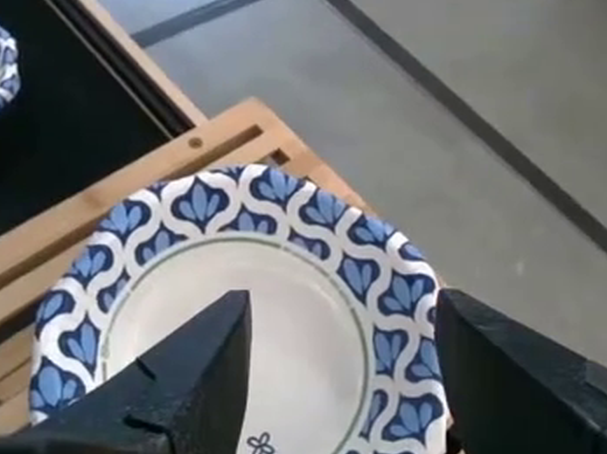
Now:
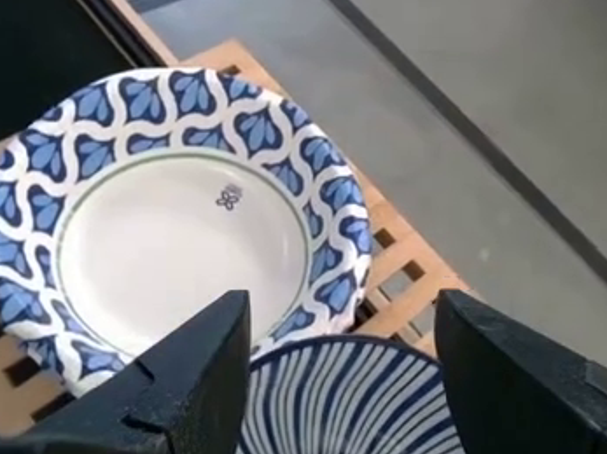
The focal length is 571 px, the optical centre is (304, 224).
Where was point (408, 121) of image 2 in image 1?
[432, 136]
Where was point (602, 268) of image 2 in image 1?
out of view
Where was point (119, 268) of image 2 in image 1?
hidden
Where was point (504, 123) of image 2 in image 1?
[532, 131]
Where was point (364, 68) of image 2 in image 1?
[384, 85]
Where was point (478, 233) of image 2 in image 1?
[511, 248]
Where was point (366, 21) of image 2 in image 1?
[383, 36]
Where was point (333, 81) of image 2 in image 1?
[353, 99]
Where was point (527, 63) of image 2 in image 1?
[551, 68]
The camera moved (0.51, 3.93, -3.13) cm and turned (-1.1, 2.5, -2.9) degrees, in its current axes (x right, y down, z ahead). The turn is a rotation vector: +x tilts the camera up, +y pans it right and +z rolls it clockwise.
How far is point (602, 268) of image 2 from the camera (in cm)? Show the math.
Same point in image 1: out of view, so can't triangulate
Depth by eye ≈ 166.3 cm
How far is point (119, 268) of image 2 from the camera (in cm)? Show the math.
Same point in image 1: hidden, so can't triangulate
Depth by eye ≈ 31.2 cm
